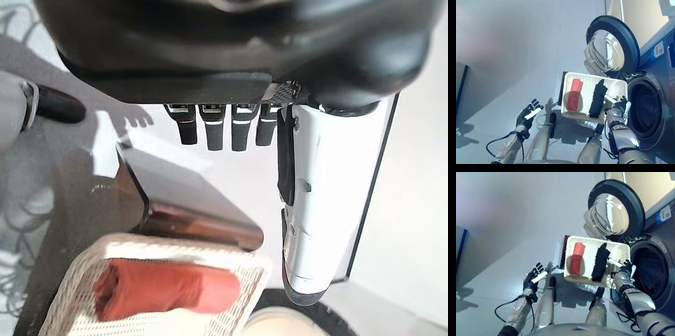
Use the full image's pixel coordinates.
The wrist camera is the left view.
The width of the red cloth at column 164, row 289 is 72 mm.
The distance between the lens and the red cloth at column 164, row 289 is 307 mm.
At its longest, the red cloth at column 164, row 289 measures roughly 222 mm.
